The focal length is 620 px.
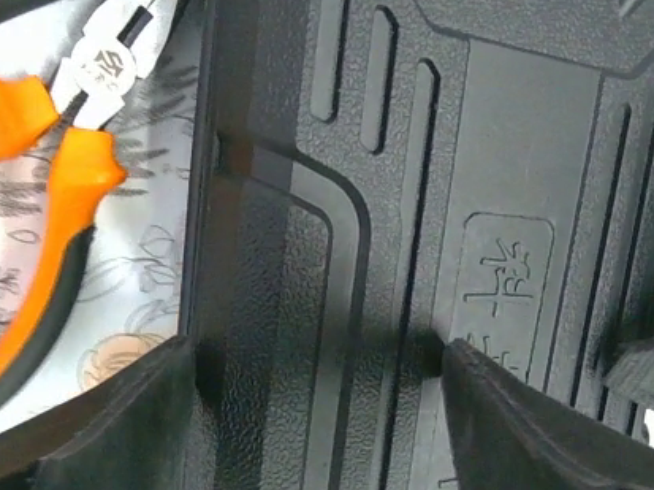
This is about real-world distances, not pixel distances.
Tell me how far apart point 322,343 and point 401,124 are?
5.0 centimetres

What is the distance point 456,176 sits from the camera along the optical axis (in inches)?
5.59

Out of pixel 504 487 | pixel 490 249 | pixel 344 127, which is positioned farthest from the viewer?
pixel 490 249

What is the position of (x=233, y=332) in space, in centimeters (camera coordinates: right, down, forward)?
(-1.9, 1.8, 12.7)

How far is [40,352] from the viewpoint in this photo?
0.553 feet

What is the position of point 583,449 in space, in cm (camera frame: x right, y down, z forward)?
(3.4, 2.7, 8.1)

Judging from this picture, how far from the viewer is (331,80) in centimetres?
12.6

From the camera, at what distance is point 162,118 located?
17.9 cm

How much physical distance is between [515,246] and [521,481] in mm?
71

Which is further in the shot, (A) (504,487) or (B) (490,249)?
(B) (490,249)

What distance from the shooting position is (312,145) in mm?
126

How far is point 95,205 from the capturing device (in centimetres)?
17.1

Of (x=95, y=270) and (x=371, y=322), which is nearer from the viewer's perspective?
(x=371, y=322)

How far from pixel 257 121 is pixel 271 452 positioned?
70 mm

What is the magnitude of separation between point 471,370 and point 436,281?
0.084 ft

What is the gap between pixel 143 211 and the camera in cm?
18.0

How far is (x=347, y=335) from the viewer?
0.444 feet

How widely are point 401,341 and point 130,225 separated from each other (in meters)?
0.088

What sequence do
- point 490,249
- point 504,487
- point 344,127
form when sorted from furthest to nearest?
point 490,249
point 344,127
point 504,487

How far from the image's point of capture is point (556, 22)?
148mm

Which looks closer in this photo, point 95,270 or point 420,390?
point 420,390

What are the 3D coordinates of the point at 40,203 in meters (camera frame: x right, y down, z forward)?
(-0.078, -0.011, 0.169)

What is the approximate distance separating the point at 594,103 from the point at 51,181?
0.468 ft
